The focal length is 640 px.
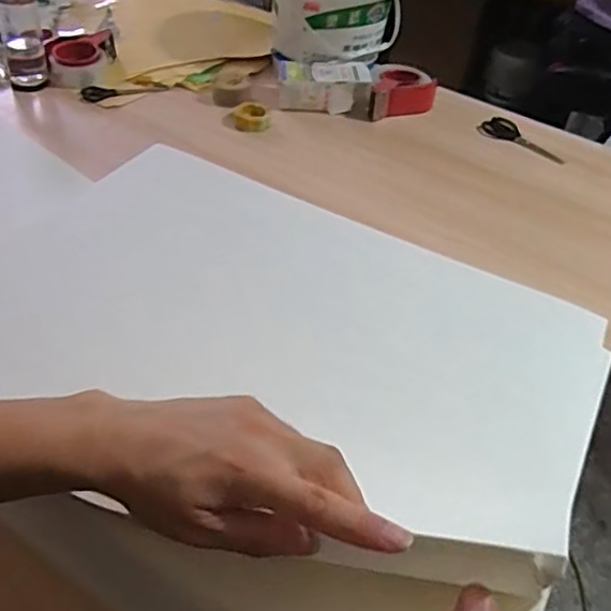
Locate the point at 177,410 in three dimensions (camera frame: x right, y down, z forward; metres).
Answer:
(-0.077, 0.060, 0.387)

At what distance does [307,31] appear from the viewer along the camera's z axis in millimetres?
1143

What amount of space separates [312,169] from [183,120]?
0.255 metres

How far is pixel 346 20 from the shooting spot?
1.133 m

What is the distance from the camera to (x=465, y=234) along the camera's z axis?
974 millimetres

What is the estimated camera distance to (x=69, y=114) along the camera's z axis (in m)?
1.078

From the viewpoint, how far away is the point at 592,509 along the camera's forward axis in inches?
61.07

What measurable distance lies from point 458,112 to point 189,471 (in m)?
1.040

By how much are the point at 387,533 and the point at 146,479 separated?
13.1 cm

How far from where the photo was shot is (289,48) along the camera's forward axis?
116.8cm

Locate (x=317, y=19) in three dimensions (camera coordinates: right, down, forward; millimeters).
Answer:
(22, -528, 1121)

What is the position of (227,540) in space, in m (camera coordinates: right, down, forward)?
(-0.041, 0.123, 0.352)

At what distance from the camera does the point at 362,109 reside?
46.94 inches

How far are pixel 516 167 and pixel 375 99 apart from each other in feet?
0.919

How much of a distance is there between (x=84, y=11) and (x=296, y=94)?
57.3cm

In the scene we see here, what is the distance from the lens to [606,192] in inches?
41.04

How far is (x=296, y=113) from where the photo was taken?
1.148 meters
